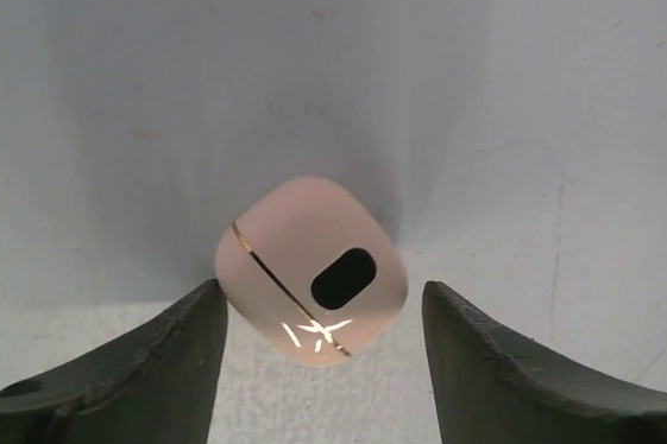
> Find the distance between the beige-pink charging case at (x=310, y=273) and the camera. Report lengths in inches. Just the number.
5.3
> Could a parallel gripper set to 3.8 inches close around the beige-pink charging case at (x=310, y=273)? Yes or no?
yes
